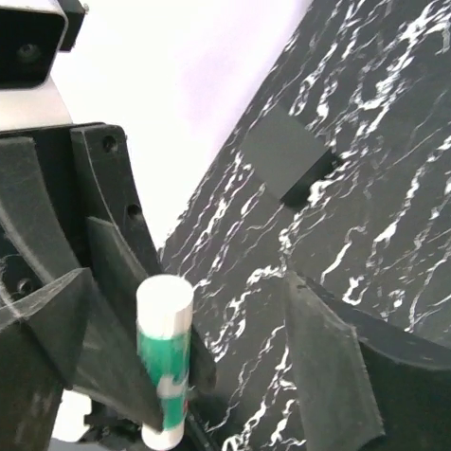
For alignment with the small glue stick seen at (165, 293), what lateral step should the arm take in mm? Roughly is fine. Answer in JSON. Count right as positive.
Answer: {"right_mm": -7}
